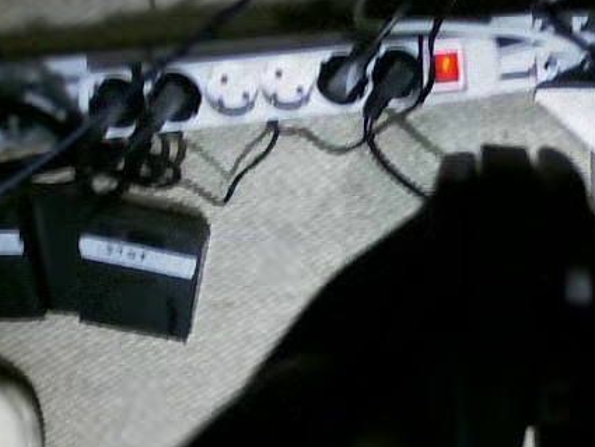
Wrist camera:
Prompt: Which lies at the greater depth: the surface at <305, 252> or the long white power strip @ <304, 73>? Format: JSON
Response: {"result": "surface at <305, 252>"}

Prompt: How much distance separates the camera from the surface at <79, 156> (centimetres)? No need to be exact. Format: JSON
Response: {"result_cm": 46}

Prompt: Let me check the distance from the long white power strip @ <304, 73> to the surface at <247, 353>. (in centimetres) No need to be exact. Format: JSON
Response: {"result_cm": 21}

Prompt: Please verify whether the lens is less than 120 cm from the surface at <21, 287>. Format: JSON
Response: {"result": true}

